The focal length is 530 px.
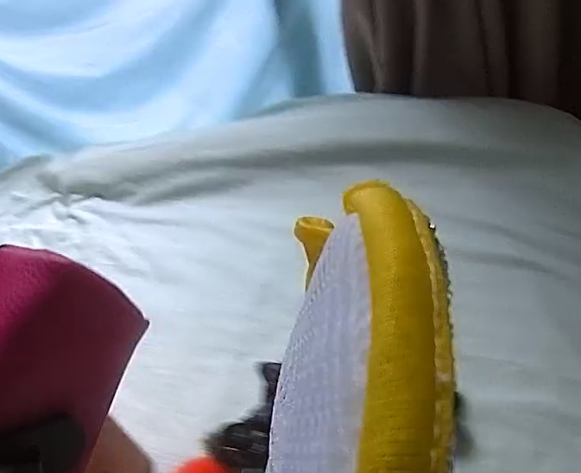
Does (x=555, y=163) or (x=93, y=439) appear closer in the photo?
(x=93, y=439)

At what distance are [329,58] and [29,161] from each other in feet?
1.990

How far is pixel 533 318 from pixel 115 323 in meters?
0.397

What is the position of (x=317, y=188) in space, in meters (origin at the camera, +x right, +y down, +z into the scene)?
(0.032, -0.060, 0.653)

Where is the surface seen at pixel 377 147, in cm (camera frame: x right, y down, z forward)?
(10.7, -11.4, 65.8)

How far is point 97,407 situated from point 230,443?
0.743ft

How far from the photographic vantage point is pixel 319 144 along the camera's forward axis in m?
0.682

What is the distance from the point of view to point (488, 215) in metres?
0.553

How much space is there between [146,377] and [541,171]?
49.7cm

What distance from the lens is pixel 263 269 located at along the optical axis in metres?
0.576

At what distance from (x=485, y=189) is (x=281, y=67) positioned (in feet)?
1.869

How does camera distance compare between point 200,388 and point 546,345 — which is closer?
point 546,345

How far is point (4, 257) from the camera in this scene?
0.518 ft

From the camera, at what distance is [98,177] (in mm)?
779

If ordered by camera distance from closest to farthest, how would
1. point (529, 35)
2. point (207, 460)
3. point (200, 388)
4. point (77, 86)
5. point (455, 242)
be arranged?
point (207, 460) → point (200, 388) → point (455, 242) → point (529, 35) → point (77, 86)

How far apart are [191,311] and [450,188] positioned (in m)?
0.323

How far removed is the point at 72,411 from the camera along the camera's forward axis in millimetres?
158

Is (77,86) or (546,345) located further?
(77,86)

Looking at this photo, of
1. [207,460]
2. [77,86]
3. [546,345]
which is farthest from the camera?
[77,86]

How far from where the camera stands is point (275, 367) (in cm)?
42.0

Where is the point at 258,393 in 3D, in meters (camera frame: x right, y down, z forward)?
(-0.029, 0.139, 0.459)

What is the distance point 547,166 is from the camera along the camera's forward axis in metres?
0.580

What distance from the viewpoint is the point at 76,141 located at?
1.190m
